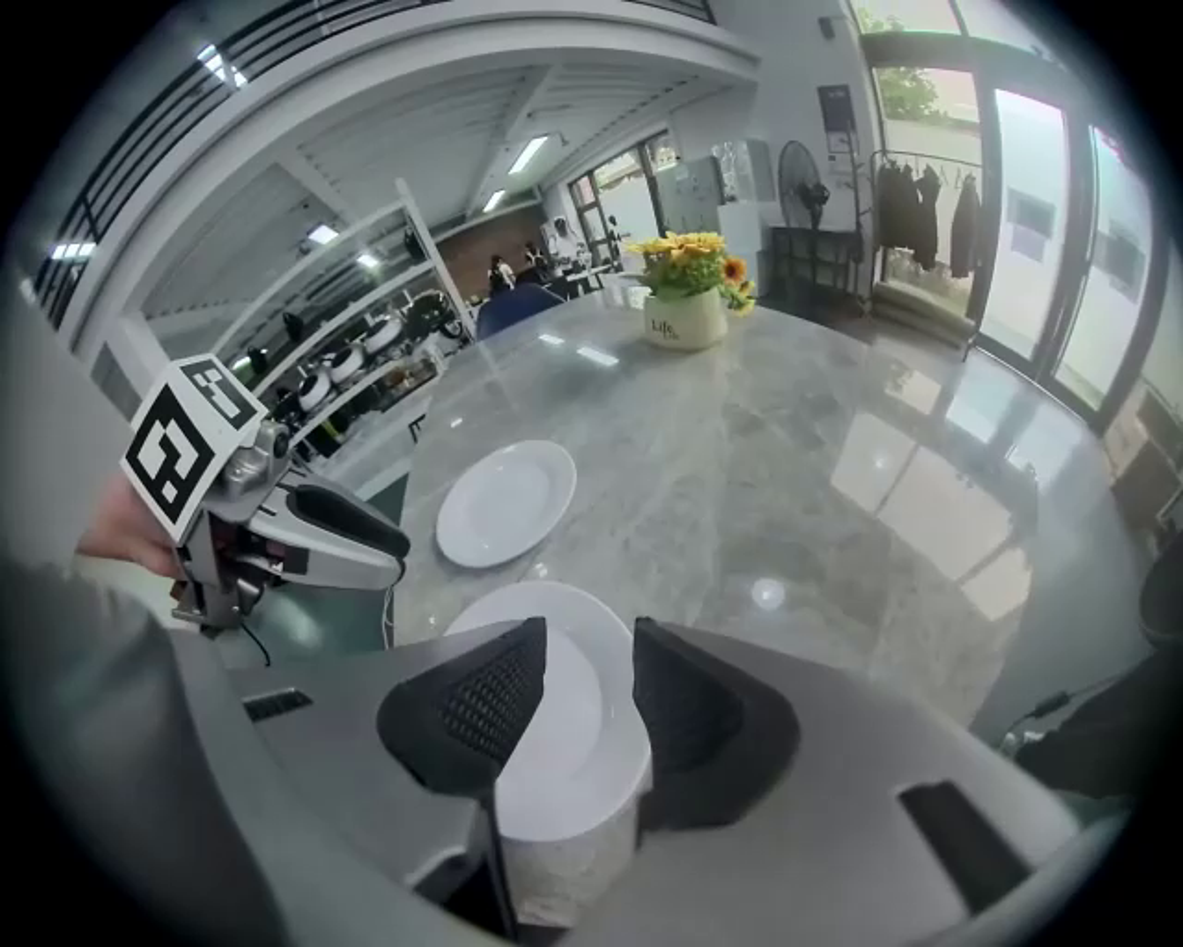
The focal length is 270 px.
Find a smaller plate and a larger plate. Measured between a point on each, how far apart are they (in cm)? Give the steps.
Smaller plate: pixel (553, 724), depth ~ 12.5 cm
Larger plate: pixel (507, 498), depth ~ 27.0 cm
Gap in the image plane ~ 13.6 cm
Depth gap = 27.0 - 12.5 = 14.5 cm
Distance = sqrt(gap in the image plane**2 + depth gap**2) = sqrt(13.6**2 + 14.5**2) = 19.9 cm
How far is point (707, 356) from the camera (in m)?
0.354
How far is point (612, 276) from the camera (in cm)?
410.6
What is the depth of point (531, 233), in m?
3.700
